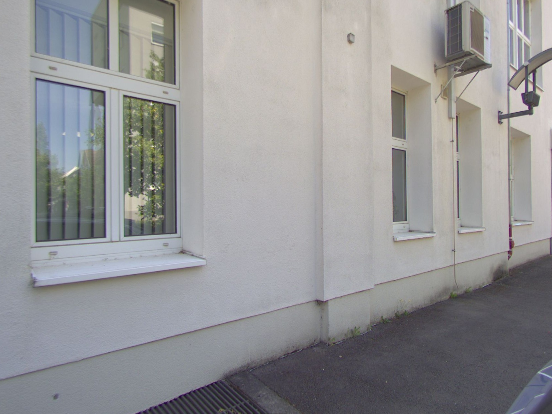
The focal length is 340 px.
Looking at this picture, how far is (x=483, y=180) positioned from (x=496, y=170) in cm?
79

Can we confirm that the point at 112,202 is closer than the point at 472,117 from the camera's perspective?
Yes

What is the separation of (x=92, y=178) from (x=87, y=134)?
1.47ft

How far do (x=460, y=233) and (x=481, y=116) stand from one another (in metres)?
2.38

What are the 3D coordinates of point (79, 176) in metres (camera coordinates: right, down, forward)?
(-1.72, -0.26, 2.98)

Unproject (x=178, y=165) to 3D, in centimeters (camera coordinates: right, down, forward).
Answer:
(-88, -36, 307)

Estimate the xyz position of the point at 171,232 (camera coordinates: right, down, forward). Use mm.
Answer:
(-926, 212, 3038)

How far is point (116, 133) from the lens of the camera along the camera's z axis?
10.4ft

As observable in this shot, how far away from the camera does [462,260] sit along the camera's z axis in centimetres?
595

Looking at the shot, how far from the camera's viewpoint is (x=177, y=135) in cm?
309

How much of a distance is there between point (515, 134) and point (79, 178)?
10628 millimetres

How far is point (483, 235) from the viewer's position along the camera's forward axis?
657 cm

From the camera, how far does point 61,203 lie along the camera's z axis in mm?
2914

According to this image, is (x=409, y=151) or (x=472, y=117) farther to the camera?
(x=472, y=117)

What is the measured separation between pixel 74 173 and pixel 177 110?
103cm

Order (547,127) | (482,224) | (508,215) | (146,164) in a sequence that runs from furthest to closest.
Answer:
(547,127) → (508,215) → (482,224) → (146,164)

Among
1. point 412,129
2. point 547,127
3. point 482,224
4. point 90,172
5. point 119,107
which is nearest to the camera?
point 119,107

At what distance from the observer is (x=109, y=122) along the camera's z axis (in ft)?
8.92

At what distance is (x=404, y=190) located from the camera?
5667mm

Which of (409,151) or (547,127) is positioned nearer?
(409,151)

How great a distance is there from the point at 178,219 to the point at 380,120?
113 inches

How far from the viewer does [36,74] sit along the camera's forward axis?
2415 millimetres

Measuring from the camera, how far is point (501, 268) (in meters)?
7.19
